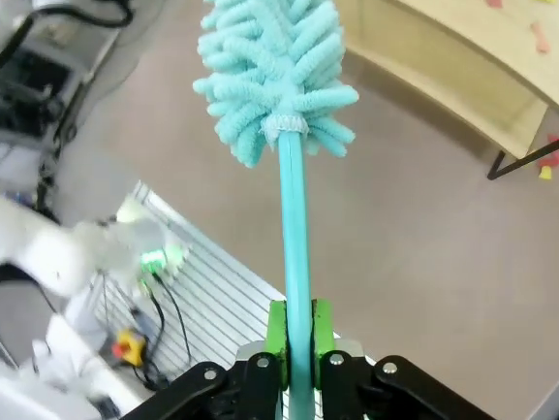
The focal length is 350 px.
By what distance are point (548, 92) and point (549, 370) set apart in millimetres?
580

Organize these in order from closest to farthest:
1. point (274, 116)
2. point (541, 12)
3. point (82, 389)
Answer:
point (274, 116) → point (541, 12) → point (82, 389)

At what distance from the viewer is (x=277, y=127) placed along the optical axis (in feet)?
0.402

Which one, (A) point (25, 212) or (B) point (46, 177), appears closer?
(A) point (25, 212)

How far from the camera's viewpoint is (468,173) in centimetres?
56.2

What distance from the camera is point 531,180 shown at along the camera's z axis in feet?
1.724

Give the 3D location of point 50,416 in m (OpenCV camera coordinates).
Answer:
(-0.556, 0.496, 0.607)

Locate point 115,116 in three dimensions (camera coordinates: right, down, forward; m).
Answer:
(-0.403, -0.231, 0.776)

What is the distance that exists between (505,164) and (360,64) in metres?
0.331

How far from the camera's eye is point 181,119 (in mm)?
721

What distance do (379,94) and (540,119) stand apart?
0.302 metres

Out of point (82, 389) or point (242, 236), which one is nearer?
point (242, 236)

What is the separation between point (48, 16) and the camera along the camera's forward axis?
0.492m

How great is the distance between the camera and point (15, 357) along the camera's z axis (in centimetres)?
221.4

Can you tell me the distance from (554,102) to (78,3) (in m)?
0.777

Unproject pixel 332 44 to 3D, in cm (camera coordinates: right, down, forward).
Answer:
(2.1, -6.5, 12.5)

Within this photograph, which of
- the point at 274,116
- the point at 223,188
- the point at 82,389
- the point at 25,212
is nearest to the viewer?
the point at 274,116

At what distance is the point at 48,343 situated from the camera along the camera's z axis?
2.866 ft

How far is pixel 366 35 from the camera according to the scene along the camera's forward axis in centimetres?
46.0

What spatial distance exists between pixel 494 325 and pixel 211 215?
1.951 feet

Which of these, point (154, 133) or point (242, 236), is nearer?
point (242, 236)

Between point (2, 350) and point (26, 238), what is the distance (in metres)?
3.020

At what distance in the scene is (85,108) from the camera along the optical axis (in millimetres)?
1929
